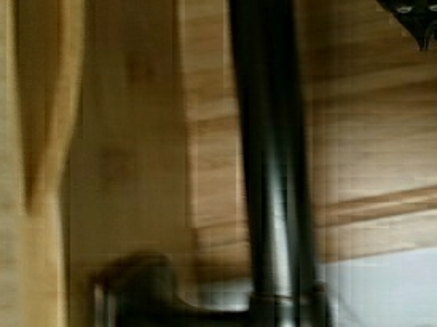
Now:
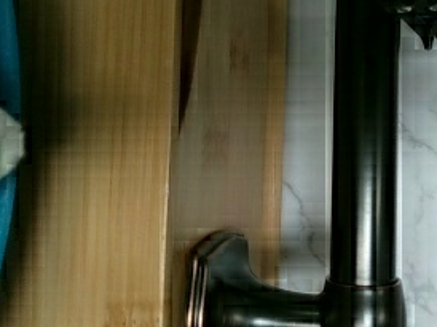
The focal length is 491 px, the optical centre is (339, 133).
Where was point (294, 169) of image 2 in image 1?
out of view
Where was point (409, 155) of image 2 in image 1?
out of view
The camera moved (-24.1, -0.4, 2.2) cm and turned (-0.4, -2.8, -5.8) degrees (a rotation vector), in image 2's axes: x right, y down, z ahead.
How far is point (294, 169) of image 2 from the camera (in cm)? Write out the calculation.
Same point in image 1: out of view, so can't triangulate
Depth: about 25.4 cm
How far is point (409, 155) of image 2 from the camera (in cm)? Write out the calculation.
Same point in image 1: out of view, so can't triangulate
Depth: about 24.9 cm
